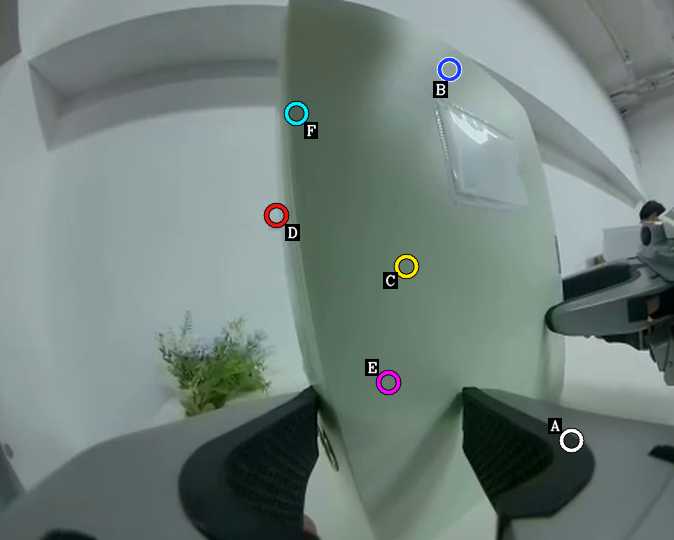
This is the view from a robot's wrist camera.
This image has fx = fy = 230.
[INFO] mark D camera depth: 0.46 metres
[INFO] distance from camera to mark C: 0.09 metres
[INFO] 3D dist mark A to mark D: 0.49 metres
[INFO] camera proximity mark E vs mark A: mark A
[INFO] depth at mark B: 0.10 metres
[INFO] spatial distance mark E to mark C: 0.04 metres
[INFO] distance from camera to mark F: 0.08 metres
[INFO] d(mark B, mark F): 0.11 metres
